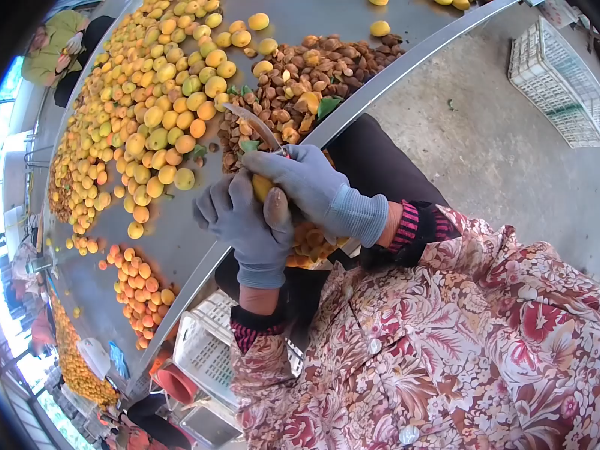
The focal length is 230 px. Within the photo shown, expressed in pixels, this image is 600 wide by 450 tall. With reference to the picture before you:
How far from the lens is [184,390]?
2.765 feet

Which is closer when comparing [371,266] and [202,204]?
[202,204]

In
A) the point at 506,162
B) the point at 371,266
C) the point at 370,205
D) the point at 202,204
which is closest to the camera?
the point at 370,205

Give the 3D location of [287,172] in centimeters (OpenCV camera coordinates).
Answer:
(-1.0, -4.3, 18.6)

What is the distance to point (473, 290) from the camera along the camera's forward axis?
0.117 m

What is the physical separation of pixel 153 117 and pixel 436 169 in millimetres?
798

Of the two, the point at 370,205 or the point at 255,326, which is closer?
the point at 370,205

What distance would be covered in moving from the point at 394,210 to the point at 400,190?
0.538 feet

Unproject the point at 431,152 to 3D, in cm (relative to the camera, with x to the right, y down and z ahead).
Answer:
(42.5, -24.9, 64.8)

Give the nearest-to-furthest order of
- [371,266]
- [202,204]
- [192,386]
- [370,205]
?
[370,205] → [202,204] → [371,266] → [192,386]

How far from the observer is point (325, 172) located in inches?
7.82

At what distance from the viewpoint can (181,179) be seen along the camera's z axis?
0.392 metres

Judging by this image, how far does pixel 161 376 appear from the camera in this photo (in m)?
0.775

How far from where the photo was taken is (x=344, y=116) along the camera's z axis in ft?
0.962

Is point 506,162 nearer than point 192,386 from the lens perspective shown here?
Yes

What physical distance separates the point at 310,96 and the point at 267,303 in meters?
0.292

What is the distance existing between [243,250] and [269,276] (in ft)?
0.150

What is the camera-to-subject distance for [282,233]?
8.63 inches

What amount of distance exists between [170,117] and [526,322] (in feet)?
1.897

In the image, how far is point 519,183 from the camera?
55.7 cm

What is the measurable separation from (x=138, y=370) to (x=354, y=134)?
107.9 centimetres

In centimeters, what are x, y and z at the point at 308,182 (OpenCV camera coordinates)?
(0.7, -3.5, 18.7)

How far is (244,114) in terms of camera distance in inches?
7.68
